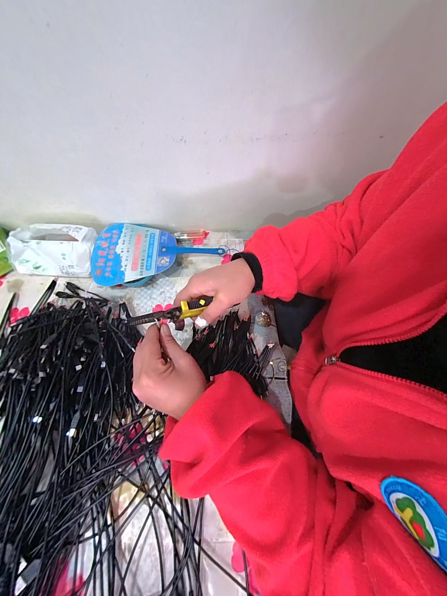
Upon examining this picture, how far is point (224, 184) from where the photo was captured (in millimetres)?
422

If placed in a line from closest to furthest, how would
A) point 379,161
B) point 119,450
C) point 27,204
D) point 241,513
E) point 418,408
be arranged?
point 418,408 < point 241,513 < point 119,450 < point 379,161 < point 27,204

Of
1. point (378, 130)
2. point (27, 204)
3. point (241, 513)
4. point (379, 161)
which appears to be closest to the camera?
point (241, 513)

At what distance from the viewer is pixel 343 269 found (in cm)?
33.0

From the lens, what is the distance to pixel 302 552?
22.3 cm

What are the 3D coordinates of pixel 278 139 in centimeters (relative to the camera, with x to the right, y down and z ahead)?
(8.5, -24.4, 35.8)

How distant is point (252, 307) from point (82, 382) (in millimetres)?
297

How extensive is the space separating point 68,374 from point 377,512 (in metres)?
0.382

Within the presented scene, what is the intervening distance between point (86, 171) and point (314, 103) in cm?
36.7

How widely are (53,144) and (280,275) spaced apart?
39.7cm

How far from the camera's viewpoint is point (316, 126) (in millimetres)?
343

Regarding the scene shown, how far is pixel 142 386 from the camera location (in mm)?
247

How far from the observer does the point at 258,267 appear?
12.24 inches

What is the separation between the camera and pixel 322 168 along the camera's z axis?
39.9 cm

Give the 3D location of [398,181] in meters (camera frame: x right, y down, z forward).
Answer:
(0.181, -0.121, 0.241)

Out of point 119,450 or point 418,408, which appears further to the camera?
point 119,450

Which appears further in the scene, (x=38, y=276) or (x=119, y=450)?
(x=38, y=276)

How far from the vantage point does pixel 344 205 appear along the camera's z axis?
35.3 centimetres

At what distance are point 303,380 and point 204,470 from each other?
220 mm

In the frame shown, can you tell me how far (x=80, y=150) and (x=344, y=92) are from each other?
1.282ft

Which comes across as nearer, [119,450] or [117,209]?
[119,450]

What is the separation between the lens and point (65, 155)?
1.217ft

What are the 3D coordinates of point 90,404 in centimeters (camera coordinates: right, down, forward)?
(-18.8, 15.0, 32.9)
